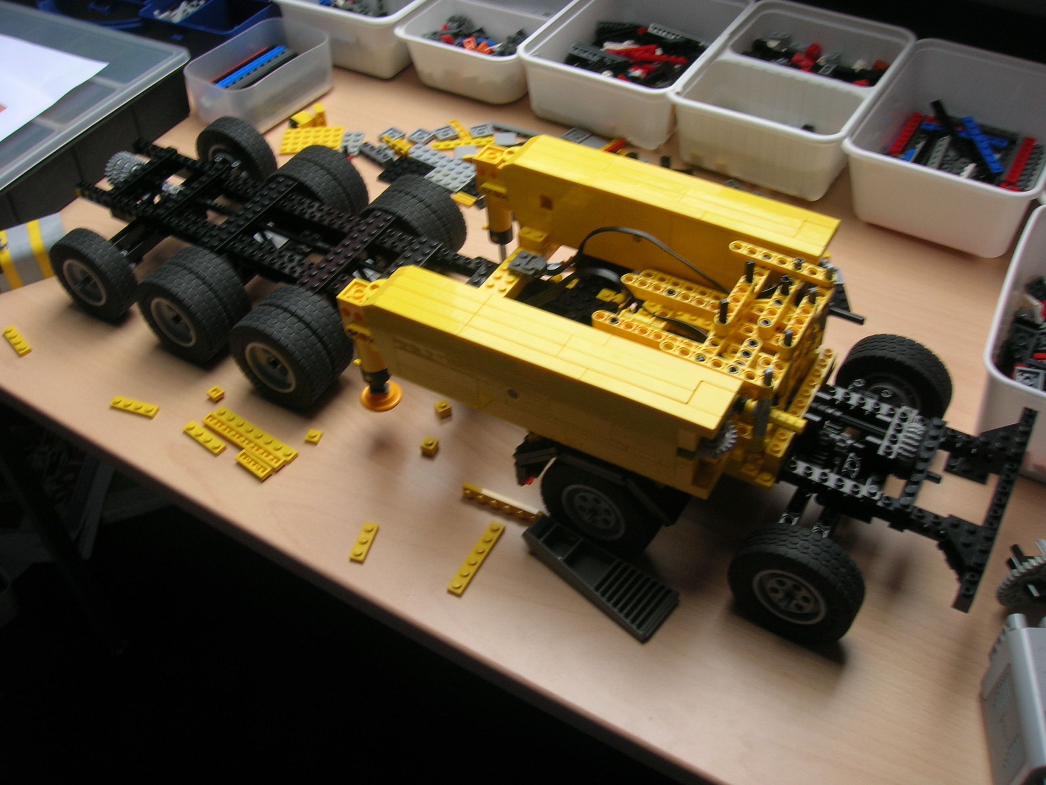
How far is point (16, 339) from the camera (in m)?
0.675
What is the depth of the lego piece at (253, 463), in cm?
59.0
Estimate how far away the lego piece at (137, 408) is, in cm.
62.9
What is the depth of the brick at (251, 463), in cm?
59.0
